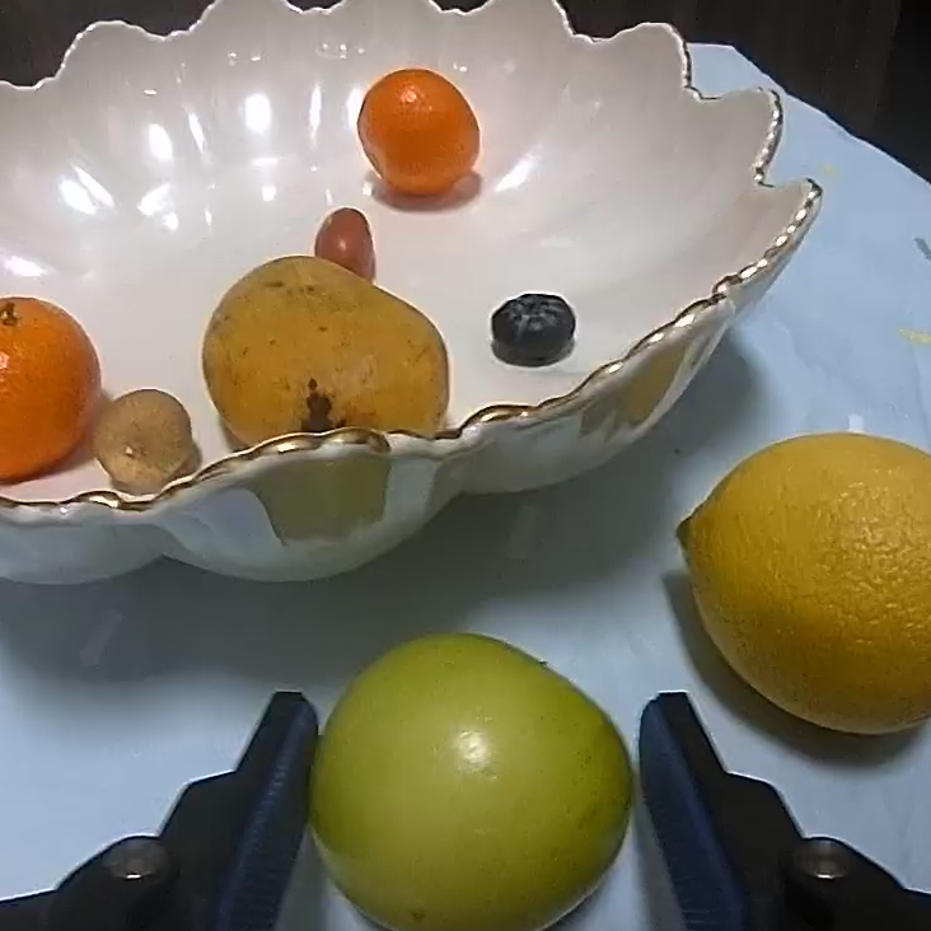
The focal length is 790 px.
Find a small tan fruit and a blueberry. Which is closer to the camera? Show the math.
Small tan fruit: pixel (144, 447), depth ~ 16.2 cm
Blueberry: pixel (533, 326), depth ~ 19.6 cm
Comparison: 16.2 < 19.6
Closer to the camera: small tan fruit
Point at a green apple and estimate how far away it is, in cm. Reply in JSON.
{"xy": [469, 786], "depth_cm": 9.6}
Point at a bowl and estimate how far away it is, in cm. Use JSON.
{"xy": [116, 188], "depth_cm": 25.2}
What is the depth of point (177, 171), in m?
0.263
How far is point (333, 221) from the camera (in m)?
0.221
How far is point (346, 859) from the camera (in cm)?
10.1
